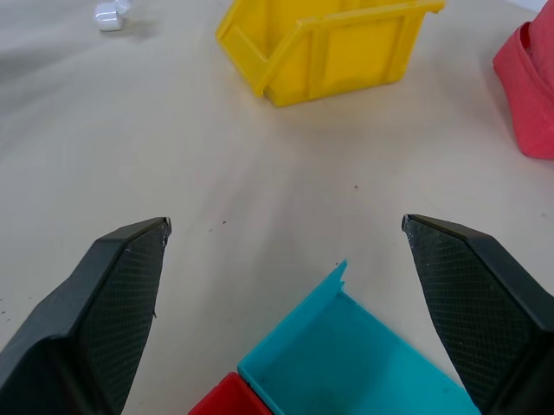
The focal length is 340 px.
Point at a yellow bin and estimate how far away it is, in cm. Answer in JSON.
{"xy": [299, 51], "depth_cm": 26.3}
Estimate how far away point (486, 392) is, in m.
0.07
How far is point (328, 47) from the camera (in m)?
0.27
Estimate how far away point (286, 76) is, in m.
0.28
